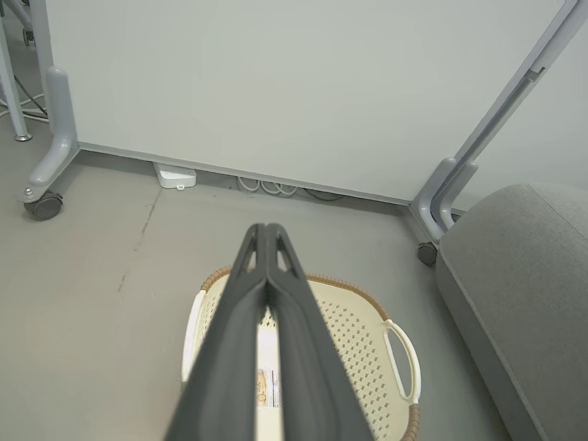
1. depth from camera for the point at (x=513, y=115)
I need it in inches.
29.7 in
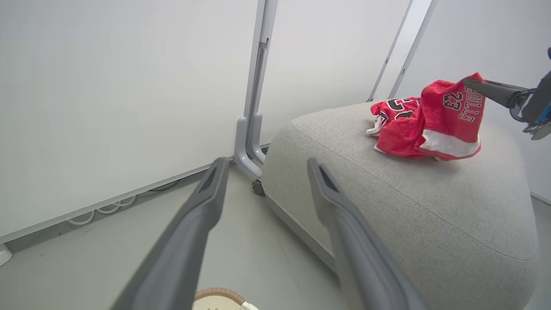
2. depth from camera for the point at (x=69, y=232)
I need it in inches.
20.8 in
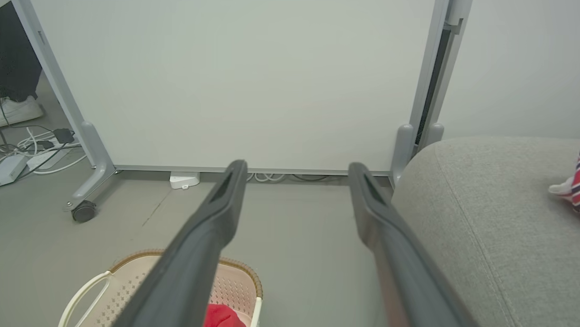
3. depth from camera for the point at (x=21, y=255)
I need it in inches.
26.8 in
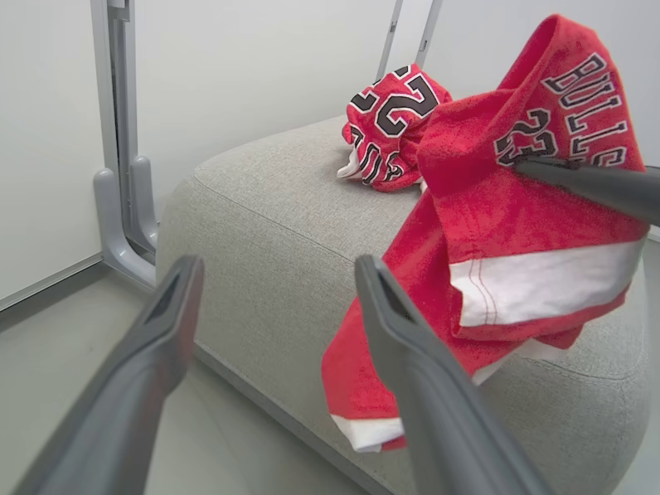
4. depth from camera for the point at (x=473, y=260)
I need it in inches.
8.7 in
